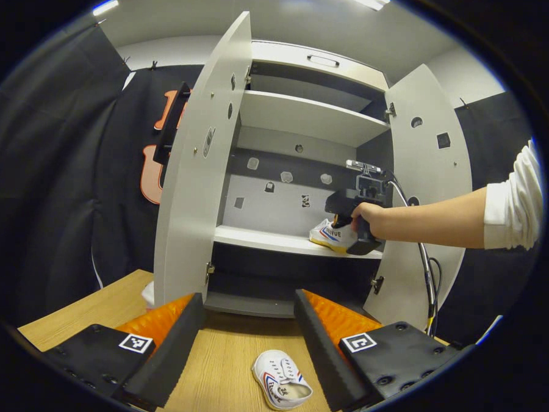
In camera coordinates, the spot at pixel (339, 74) has a depth of 506 mm.
As the crow flies, the spot at pixel (175, 214) to the spot at pixel (339, 74) is 705 mm.
The spot at pixel (244, 315) appears at a camera distance of 546 mm.
Along the camera's viewing axis, the spot at pixel (242, 227) is 722 mm out.
From where the picture was taken, the spot at pixel (286, 99) is about 503 mm away.
